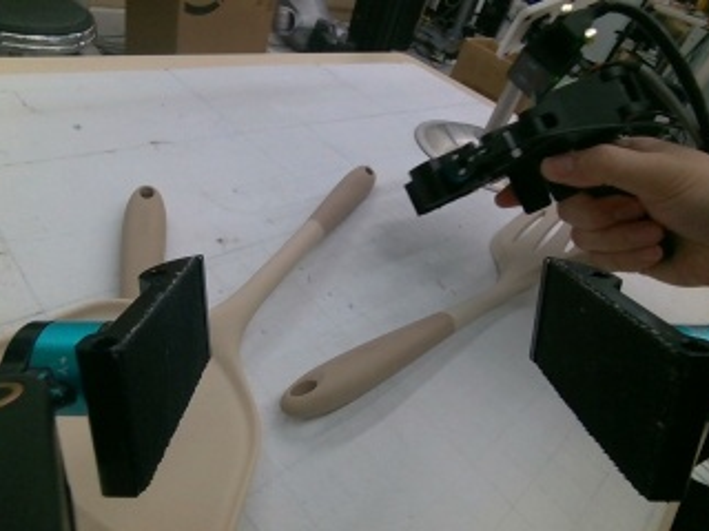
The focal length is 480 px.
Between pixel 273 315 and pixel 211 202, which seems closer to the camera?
pixel 273 315

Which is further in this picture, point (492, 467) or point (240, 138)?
point (240, 138)

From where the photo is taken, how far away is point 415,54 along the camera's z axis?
10.246 ft

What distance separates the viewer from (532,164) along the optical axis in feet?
0.92

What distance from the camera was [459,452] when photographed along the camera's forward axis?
22.7 cm

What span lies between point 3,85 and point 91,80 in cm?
6.7

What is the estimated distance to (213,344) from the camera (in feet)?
0.75

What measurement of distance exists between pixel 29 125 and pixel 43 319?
185 mm

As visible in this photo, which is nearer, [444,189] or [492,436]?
[492,436]

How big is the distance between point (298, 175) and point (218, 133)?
7.8cm

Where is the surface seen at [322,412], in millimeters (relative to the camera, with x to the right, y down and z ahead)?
(-15, 66, 214)

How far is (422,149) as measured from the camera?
48.2cm

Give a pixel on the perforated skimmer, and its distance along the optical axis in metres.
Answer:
(222, 465), 0.186 metres

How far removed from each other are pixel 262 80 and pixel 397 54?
32.7 cm

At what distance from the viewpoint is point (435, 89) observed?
2.162 feet

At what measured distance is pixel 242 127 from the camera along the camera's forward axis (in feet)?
1.34

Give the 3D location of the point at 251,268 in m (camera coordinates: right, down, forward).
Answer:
(-0.061, 0.002, 0.278)

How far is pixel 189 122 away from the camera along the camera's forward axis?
0.39 metres
